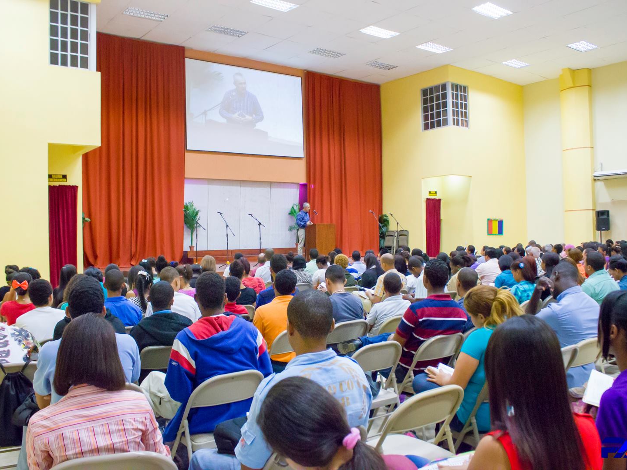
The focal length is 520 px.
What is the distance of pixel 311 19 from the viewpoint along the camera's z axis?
10375 millimetres

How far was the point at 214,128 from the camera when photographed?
12.0 meters

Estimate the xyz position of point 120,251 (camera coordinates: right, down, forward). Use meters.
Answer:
(-4.13, 0.36, 10.99)

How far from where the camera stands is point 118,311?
3.80m

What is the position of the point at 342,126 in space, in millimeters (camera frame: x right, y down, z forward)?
(789, -2998, 14289)

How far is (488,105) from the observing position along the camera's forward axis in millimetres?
14354

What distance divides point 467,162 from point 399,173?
1.92 meters

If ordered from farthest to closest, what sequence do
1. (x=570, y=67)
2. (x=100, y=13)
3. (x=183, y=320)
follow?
(x=570, y=67) → (x=100, y=13) → (x=183, y=320)

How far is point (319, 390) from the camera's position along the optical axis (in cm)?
107

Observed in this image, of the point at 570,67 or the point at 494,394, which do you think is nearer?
the point at 494,394

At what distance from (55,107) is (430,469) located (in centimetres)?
846

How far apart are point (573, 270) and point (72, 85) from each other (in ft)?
25.7

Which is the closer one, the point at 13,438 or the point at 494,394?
the point at 494,394

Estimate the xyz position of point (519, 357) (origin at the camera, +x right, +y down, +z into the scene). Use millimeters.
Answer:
(517, 307, 1300)

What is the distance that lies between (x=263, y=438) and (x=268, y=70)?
12.3m

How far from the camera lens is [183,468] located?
2446mm

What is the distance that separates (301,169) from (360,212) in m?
2.25

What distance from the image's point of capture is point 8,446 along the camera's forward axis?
246cm

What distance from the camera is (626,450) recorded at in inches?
57.6

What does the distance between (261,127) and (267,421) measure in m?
12.1

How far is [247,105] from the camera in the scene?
12.4 metres

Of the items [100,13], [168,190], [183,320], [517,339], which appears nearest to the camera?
[517,339]

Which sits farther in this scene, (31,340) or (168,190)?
(168,190)
